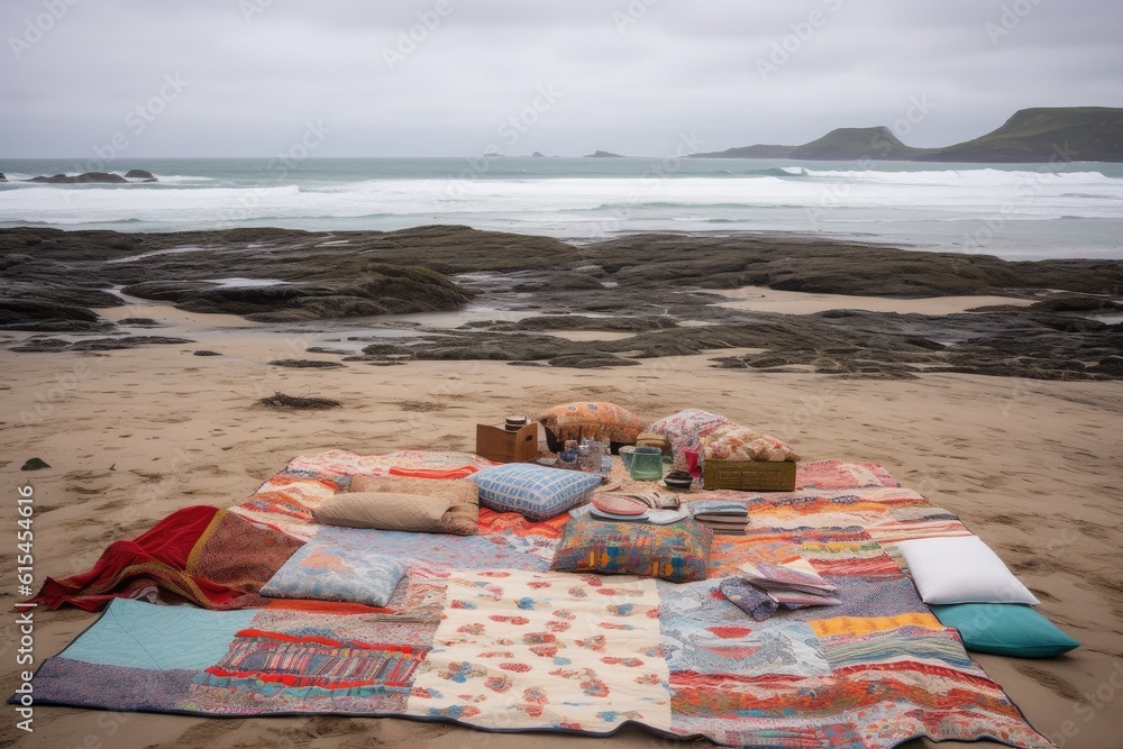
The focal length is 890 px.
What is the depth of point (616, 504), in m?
4.88
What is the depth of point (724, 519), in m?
5.08
